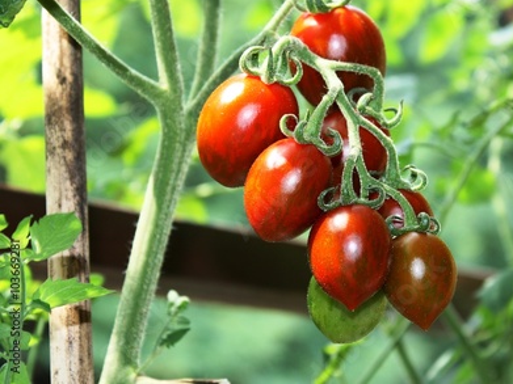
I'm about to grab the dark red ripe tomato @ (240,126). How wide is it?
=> About 33 millimetres, judging by the image.
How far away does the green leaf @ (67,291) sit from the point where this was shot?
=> It's about 630 millimetres away.
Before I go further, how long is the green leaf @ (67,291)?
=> Approximately 33 millimetres.
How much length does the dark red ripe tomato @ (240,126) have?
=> Looks like 47 millimetres.
